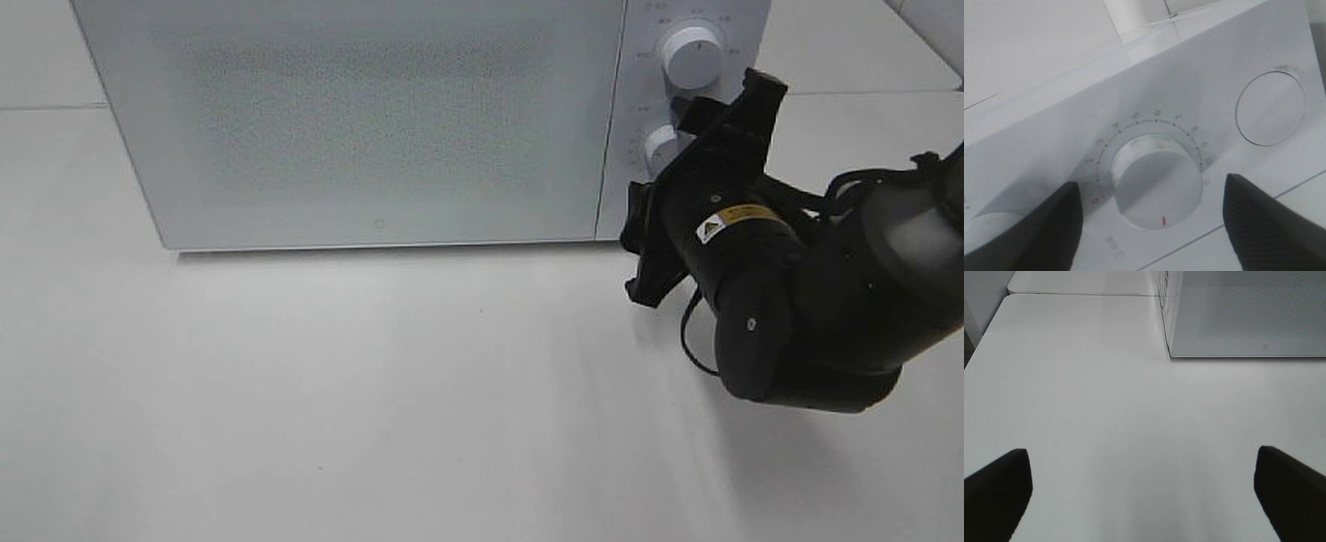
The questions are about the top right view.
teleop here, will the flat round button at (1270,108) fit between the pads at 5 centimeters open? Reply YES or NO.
YES
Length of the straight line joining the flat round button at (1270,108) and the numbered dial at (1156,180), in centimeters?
6.4 centimeters
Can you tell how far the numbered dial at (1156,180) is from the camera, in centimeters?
11.3 centimeters
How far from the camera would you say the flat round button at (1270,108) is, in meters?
0.131 meters
